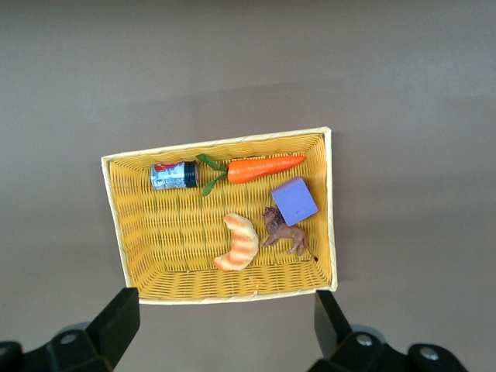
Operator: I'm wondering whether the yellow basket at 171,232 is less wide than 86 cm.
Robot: yes
